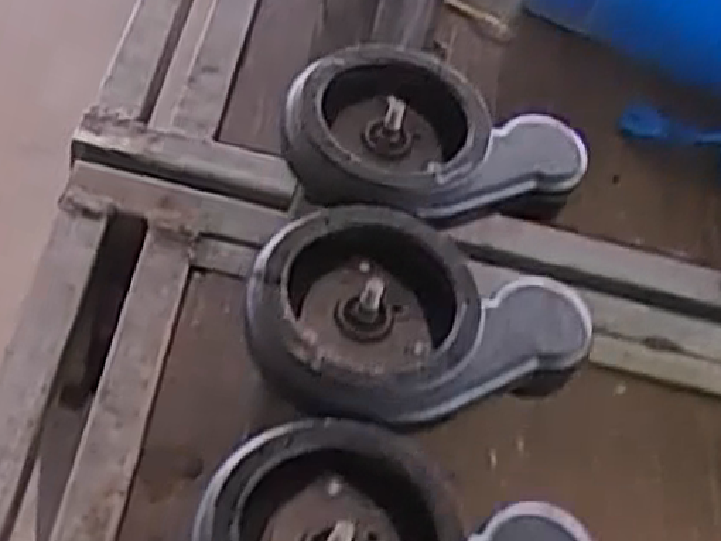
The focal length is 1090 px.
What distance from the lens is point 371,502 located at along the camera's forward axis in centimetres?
48.9

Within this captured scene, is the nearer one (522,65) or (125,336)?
(125,336)

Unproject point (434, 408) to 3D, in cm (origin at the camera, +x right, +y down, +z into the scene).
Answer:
(3.5, 6.6, 51.7)

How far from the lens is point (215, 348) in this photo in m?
0.718

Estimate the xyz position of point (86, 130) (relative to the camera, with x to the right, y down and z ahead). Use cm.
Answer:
(-20.5, -10.5, 80.6)

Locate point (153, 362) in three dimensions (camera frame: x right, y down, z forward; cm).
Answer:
(-13.4, 5.9, 69.4)

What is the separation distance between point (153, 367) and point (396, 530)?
0.825ft

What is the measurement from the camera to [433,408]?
0.517 metres

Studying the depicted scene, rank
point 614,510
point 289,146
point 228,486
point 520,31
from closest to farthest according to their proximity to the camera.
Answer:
point 228,486, point 289,146, point 614,510, point 520,31

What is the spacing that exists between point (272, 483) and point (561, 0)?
68.6cm

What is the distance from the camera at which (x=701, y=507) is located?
73.3 cm

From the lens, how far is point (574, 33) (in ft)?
3.420

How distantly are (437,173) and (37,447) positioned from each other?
0.508 metres

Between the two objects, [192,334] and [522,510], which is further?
[192,334]

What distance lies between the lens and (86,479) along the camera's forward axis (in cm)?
64.0

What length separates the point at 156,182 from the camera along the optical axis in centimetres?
78.4

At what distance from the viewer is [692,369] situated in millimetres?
816

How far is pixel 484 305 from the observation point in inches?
21.69

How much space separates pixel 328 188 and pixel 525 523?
21.5 cm

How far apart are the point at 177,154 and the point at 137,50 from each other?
0.121 metres

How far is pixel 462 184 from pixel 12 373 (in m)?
0.299

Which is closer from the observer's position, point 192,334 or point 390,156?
point 390,156

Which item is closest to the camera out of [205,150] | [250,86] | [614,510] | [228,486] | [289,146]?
[228,486]
